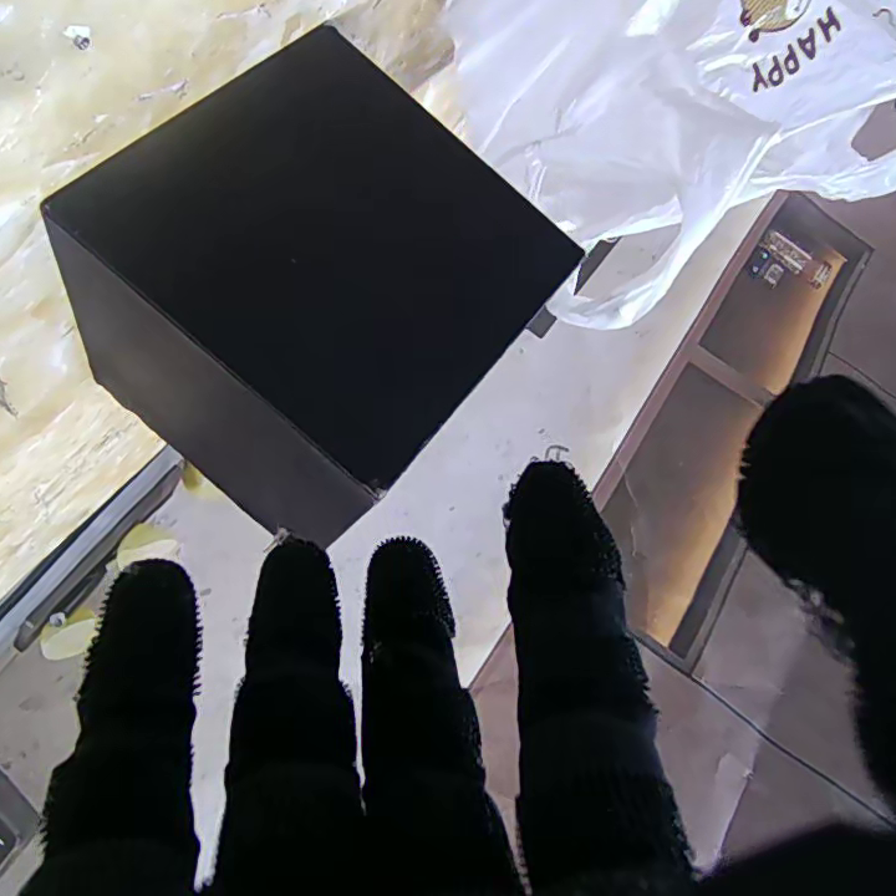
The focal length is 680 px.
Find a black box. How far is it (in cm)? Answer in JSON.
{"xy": [312, 265], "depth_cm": 23.8}
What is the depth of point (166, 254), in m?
0.222
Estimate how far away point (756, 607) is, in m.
0.631
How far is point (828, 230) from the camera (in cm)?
97.7
